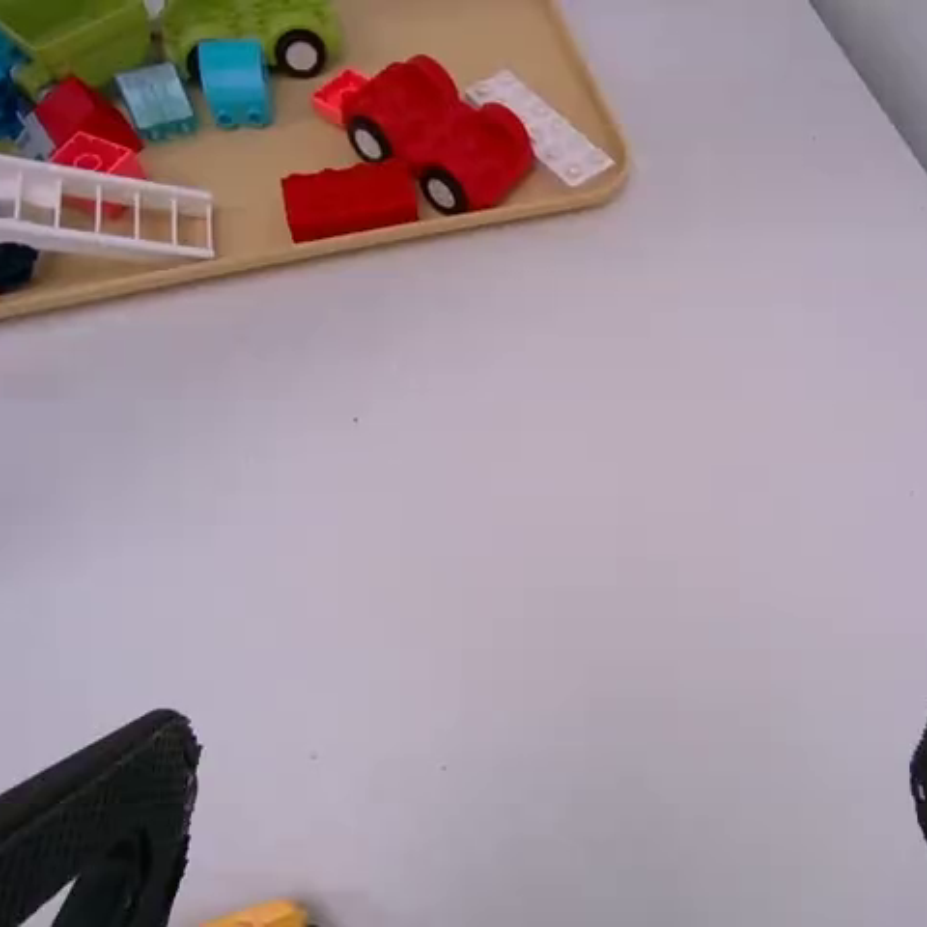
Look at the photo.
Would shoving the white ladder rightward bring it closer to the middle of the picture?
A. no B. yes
B.
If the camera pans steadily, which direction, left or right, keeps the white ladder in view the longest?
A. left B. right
A.
